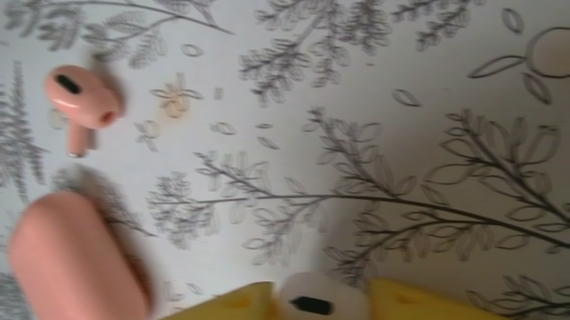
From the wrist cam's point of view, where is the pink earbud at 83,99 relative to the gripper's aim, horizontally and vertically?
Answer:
Left 0.072 m; up 0.037 m
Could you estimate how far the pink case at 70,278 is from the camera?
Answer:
0.122 m
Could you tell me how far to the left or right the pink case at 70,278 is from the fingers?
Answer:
Left 0.080 m
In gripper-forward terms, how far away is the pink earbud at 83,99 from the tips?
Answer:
0.043 m
